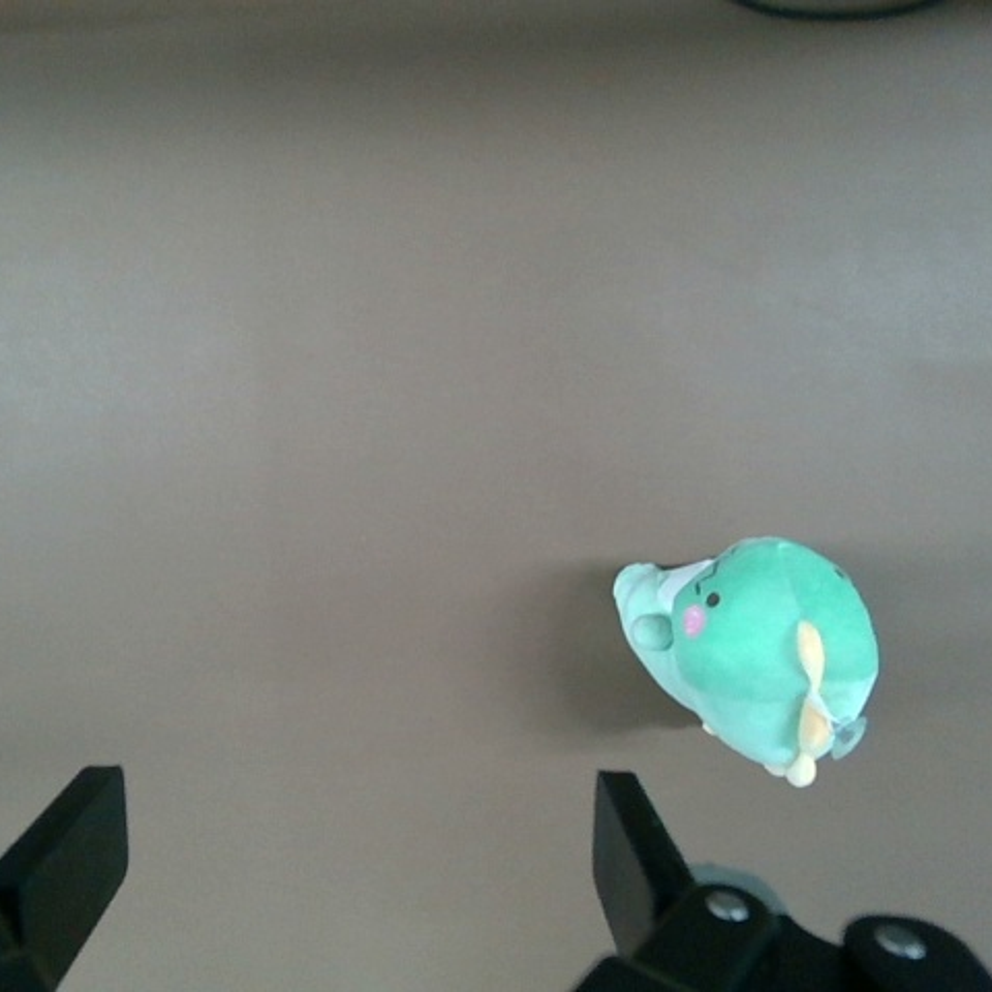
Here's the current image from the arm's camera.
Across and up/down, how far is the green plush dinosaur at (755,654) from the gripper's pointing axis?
18.6 cm to the right and 4.9 cm down.

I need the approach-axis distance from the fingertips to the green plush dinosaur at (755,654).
24.2 cm.

